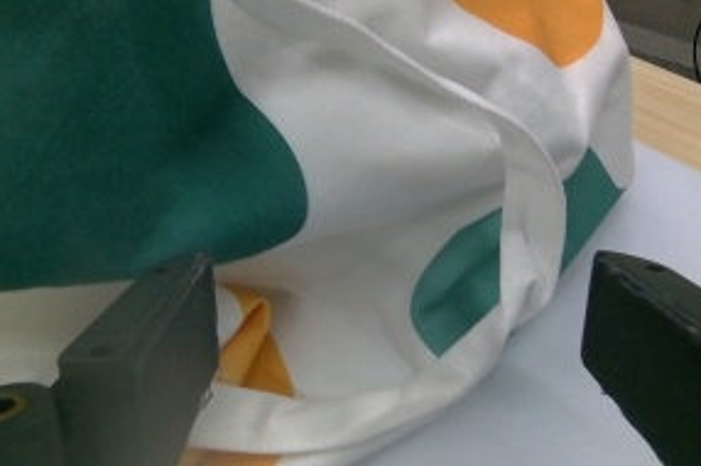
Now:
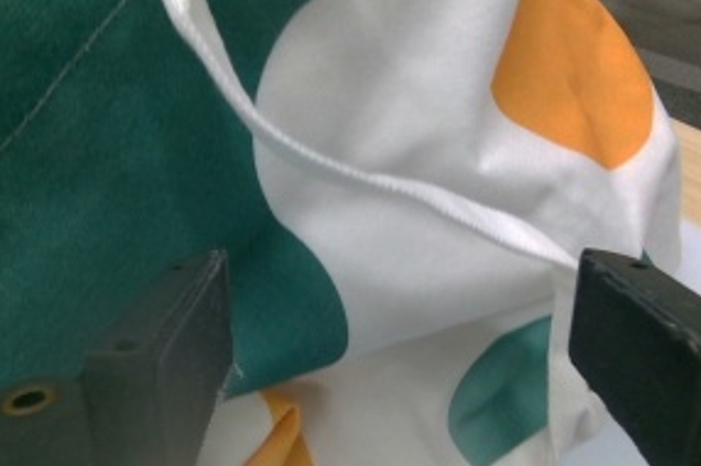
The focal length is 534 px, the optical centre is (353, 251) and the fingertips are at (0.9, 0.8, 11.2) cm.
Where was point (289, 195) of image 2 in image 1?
[249, 62]
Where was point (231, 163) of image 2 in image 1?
[190, 18]
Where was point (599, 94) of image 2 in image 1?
[551, 1]
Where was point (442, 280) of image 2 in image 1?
[398, 154]
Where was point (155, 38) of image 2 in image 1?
out of view
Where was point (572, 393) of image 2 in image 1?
[521, 265]
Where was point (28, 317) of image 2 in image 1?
out of view
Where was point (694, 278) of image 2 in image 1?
[647, 193]
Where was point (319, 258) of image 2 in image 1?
[279, 129]
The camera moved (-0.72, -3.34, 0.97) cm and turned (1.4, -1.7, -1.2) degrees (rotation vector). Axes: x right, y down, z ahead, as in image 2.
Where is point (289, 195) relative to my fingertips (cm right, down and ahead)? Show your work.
In image 1: (249, 62)
Lens distortion: small
Without the rotation = (249, 62) rotated by (-1.4, 1.7, 1.2) degrees = (270, 76)
Disparity in y = 76 − 195 = -119 px
Pixels from centre = 76 − 251 = -175 px
Depth = (focal length × move down − pixels from centre × move ahead) / disparity = (534 × (-3.34) − (-175) × 0.97) / (-119) = (-1783.56 − (-169.75)) / (-119) = -1613.81 / (-119) = 13.6 cm
Right of the camera = (x − centre x) × depth / focal length = (289 − 353) × 13.6 / 534 = -1.6 cm
Down from the camera = (y − centre y) × depth / focal length = (195 − 251) × 13.6 / 534 = -1.4 cm
From the fingertips = (right, down, depth) − fingertips = (-1.6, -1.4, 13.6) − (0.9, 0.8, 11.2) = (-2.5, -2.2, 2.4) cm
Is that point where the fingertips would close? no
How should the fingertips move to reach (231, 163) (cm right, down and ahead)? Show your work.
In image 1: (190, 18)
Lens distortion: small
Without the rotation = (190, 18) rotated by (-1.4, 1.7, 1.2) degrees = (213, 32)
Disparity in y = 32 − 163 = -131 px
Pixels from centre = 32 − 251 = -219 px
Depth = (focal length × move down − pixels from centre × move ahead) / disparity = (534 × (-3.34) − (-219) × 0.97) / (-131) = (-1783.56 − (-212.43)) / (-131) = -1571.13 / (-131) = 12.0 cm
Right of the camera = (x − centre x) × depth / focal length = (231 − 353) × 12.0 / 534 = -2.7 cm
Down from the camera = (y − centre y) × depth / focal length = (163 − 251) × 12.0 / 534 = -2.0 cm
From the fingertips = (right, down, depth) − fingertips = (-2.7, -2.0, 12.0) − (0.9, 0.8, 11.2) = (-3.6, -2.8, 0.8) cm
Is that point where the fingertips would close? no
